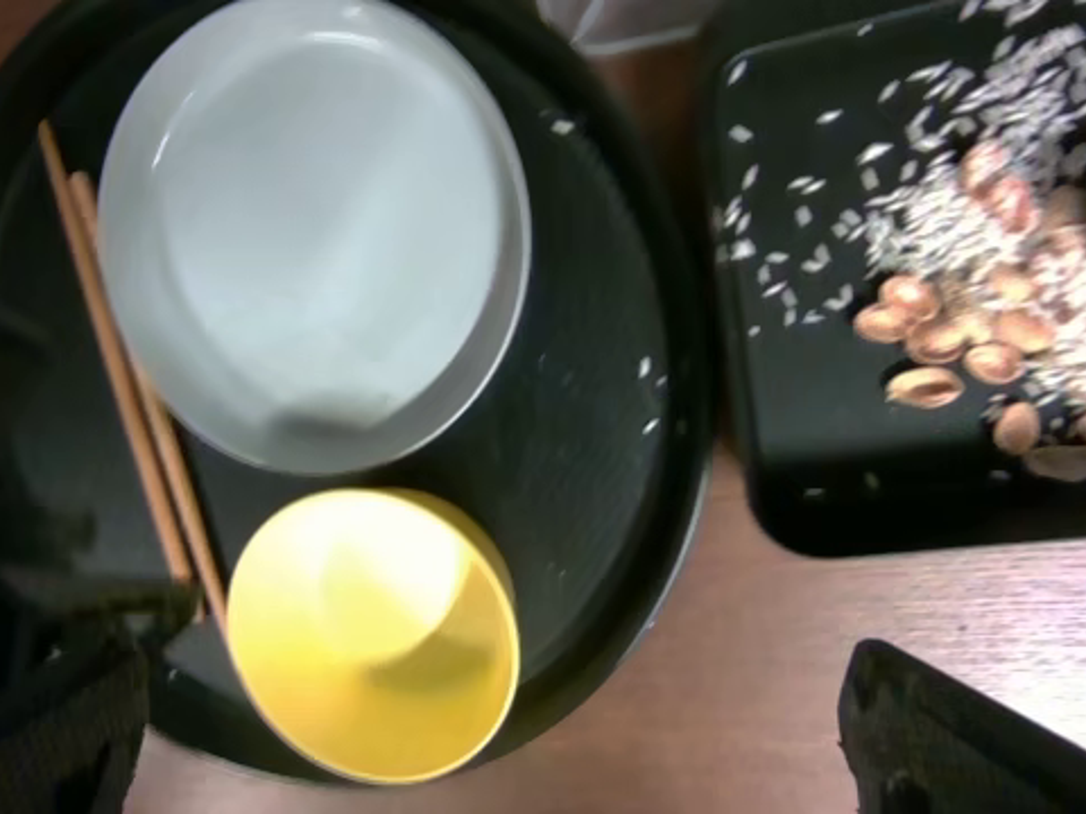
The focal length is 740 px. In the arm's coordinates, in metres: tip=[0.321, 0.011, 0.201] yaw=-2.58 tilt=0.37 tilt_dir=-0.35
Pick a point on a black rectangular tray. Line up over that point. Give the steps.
Black rectangular tray: pixel (874, 475)
Where the gripper would land: (609, 422)
Gap right in the image ≈ 0.099 m
Gap up in the image ≈ -0.016 m
Image right, in the arm's axes = (cos(yaw), sin(yaw)) = (cos(-2.58), sin(-2.58)) = (-0.846, -0.533)
Image up, in the arm's axes = (-sin(yaw), cos(yaw)) = (0.533, -0.846)
Move = gap right · image right + gap up · image up = 0.099 · (-0.846, -0.533) + (-0.016) · (0.533, -0.846) = (-0.092, -0.039) m
New position = tip + move = (0.321, 0.011) + (-0.092, -0.039) = (0.229, -0.028) m
Length of the move = √((-0.092)² + (-0.039)²) = 0.100 m
Lined up to begin with (within 0.02 m)? 0.100 ≥ 0.02, so no
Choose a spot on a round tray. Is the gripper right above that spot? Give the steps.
Round tray: pixel (569, 462)
Where the gripper would land: (609, 422)
Gap right in the image ≈ -0.016 m
Gap up in the image ≈ -0.017 m
Image right, in the arm's axes = (cos(yaw), sin(yaw)) = (cos(-2.58), sin(-2.58)) = (-0.846, -0.533)
Image up, in the arm's axes = (-sin(yaw), cos(yaw)) = (0.533, -0.846)
Move = gap right · image right + gap up · image up = -0.016 · (-0.846, -0.533) + (-0.017) · (0.533, -0.846) = (0.004, 0.023) m
New position = tip + move = (0.321, 0.011) + (0.004, 0.023) = (0.325, 0.034) m
Length of the move = √(0.004² + 0.023²) = 0.023 m
Lined up (within 0.02 m)? 0.023 ≥ 0.02, so no
